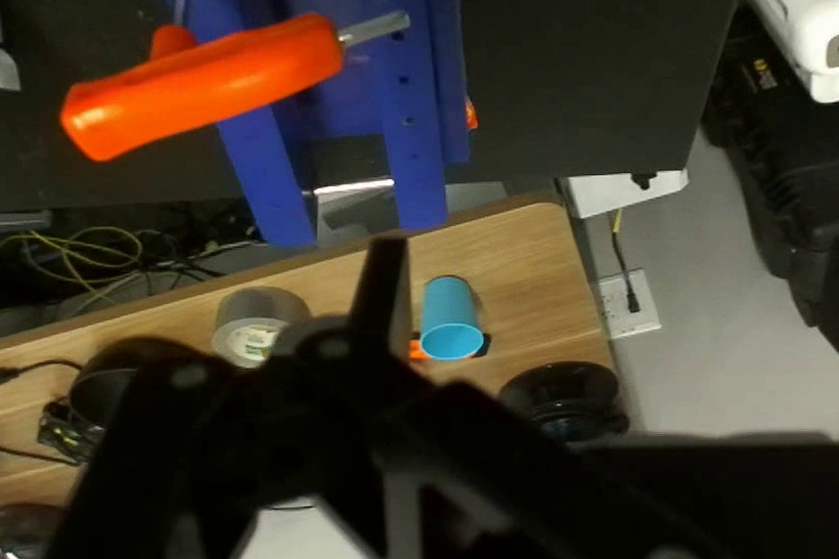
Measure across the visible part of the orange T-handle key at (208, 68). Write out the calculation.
Actual span ≈ 7.4 cm
Opposite edges: (59, 120), (333, 25)
Span in pixels = √((333 − 59)² + (120 − 25)²) = 290 px
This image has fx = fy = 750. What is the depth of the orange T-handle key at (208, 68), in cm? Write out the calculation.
Distance = focal length × actual span ÷ span in pixels = 750 × 7.4 ÷ 290 = 19.1 cm
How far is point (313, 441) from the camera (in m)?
0.114
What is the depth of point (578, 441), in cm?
108.7
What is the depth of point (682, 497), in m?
0.081
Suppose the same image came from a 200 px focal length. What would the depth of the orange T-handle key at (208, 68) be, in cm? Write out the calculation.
Distance = focal length × actual span ÷ span in pixels = 200 × 7.4 ÷ 290 = 5.1 cm
